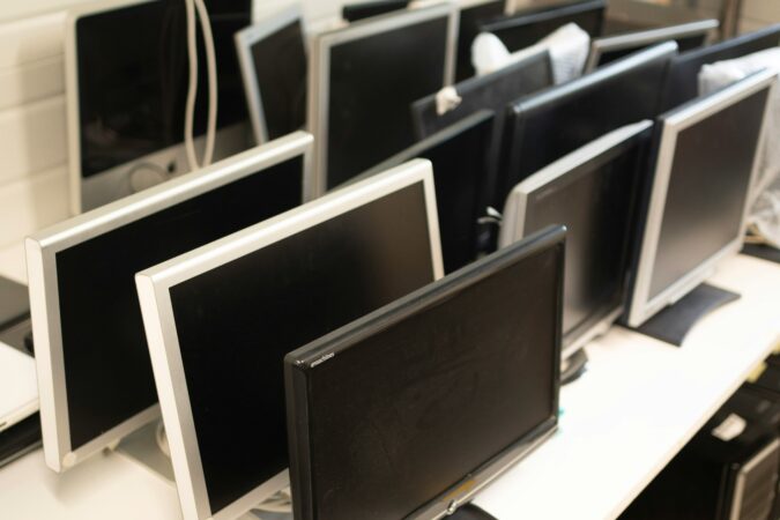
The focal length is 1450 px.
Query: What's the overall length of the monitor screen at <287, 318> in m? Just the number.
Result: 0.51
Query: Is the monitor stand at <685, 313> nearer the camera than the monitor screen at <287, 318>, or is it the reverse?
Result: monitor screen
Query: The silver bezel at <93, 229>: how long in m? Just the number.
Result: 0.54
